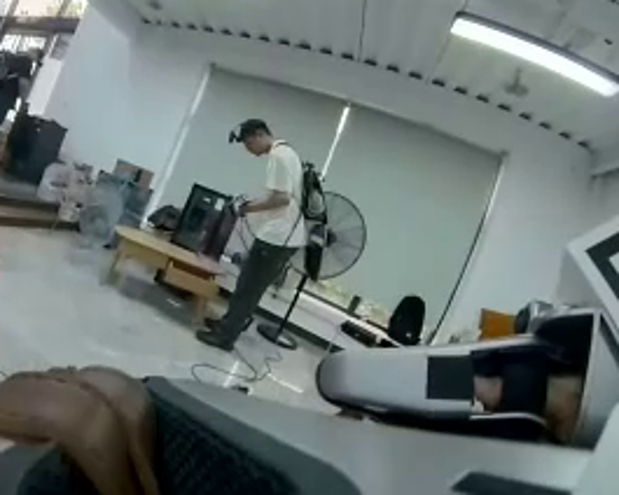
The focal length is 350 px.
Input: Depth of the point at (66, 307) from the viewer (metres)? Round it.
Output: 1.7 metres
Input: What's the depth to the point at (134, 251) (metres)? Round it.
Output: 2.5 metres
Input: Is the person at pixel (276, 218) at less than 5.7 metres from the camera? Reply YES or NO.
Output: YES
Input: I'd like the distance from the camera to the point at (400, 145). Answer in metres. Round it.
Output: 3.9 metres
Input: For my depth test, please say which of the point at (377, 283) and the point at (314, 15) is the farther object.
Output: the point at (377, 283)
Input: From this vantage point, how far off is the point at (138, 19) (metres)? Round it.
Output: 3.6 metres
